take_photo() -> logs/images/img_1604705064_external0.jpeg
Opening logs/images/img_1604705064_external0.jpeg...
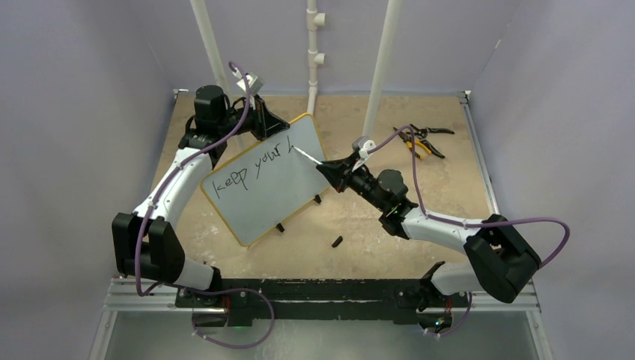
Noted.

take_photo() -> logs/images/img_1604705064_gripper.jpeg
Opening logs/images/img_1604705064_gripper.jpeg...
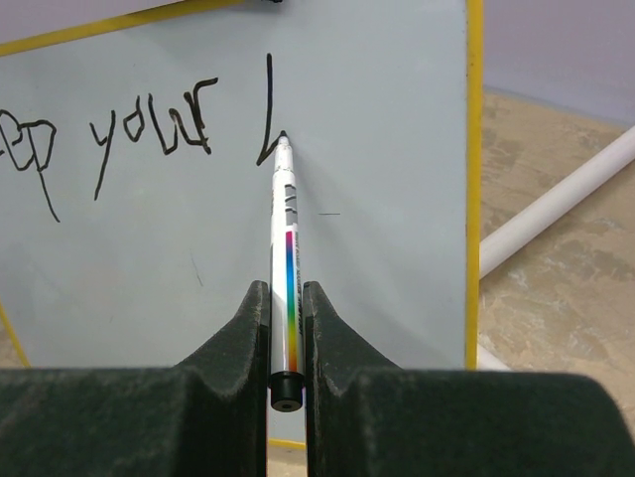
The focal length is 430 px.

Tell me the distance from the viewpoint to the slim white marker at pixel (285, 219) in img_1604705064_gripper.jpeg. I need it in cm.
approx. 16.6 cm
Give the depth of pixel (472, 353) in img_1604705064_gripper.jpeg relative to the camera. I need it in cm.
approx. 23.6 cm
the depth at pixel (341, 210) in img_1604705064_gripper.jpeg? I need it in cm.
approx. 22.3 cm
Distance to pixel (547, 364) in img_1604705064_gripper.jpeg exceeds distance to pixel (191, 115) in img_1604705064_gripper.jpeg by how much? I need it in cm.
approx. 10.4 cm
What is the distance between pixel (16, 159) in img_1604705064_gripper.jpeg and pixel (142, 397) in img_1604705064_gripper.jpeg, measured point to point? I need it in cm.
approx. 29.1 cm
